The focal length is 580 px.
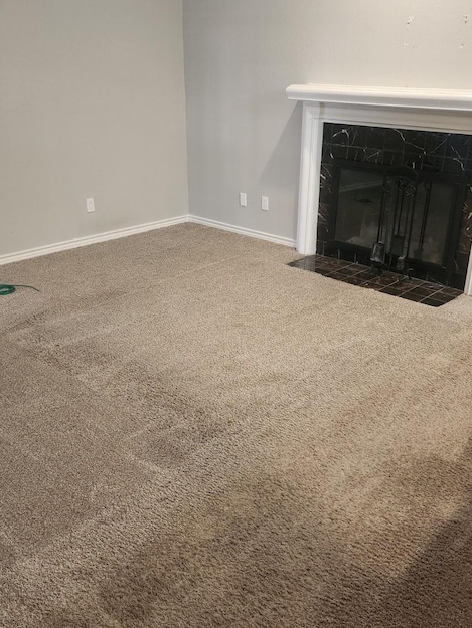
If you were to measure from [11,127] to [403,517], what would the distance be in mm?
3462

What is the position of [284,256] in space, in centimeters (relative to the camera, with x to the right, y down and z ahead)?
(36, -43, 425)

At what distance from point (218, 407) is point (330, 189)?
2.25 meters

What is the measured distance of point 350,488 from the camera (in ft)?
6.28

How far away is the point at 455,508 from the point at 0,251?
11.2 feet

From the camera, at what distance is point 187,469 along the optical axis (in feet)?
6.65

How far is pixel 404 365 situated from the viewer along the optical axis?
2.67 metres

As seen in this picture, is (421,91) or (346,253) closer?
(421,91)

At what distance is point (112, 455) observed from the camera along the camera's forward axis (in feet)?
6.92

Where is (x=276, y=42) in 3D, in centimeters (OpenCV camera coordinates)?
(29, -194, 408)

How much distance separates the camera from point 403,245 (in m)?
3.83

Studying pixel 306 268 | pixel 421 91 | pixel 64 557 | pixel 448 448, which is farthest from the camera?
pixel 306 268

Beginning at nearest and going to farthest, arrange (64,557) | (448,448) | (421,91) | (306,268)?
(64,557), (448,448), (421,91), (306,268)

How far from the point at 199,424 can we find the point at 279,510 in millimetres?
554

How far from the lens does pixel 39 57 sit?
391 centimetres

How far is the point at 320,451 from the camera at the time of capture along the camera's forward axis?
2.10 m

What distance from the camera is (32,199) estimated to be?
13.5 ft

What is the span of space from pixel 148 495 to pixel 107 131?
10.7ft

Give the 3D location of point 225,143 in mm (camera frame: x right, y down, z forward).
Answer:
(-79, -1388, 4671)

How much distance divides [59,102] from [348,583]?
369 cm

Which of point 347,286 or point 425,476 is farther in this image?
point 347,286

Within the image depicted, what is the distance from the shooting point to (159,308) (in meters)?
3.34

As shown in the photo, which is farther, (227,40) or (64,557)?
(227,40)
